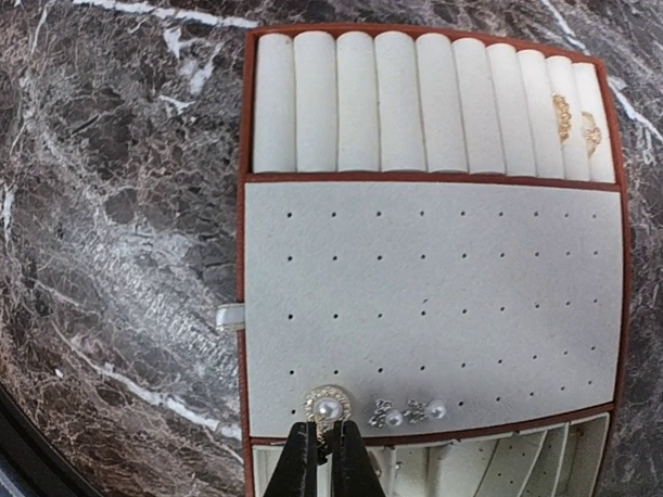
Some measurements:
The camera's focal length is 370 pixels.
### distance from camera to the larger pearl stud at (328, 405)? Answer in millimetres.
113 millimetres

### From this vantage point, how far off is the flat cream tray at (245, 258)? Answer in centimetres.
11.8 centimetres

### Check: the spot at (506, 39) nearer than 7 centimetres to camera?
no

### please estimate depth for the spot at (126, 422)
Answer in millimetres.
138 millimetres

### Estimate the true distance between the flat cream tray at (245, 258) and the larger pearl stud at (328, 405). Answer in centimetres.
5.5 centimetres

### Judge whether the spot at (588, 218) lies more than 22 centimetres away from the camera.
no

